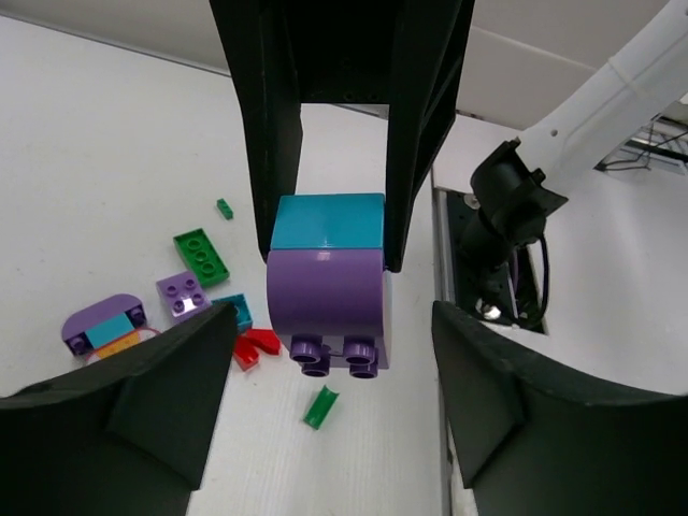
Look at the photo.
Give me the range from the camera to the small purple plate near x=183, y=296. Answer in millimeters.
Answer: 364 mm
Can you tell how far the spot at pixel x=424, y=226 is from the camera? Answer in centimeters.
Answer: 54.3 cm
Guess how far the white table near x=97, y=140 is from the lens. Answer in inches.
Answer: 19.3 in
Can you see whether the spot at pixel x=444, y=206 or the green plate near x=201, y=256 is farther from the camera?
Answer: the spot at pixel x=444, y=206
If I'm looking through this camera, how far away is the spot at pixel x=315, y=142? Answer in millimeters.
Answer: 584 mm
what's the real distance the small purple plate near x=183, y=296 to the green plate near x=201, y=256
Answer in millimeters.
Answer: 73 mm
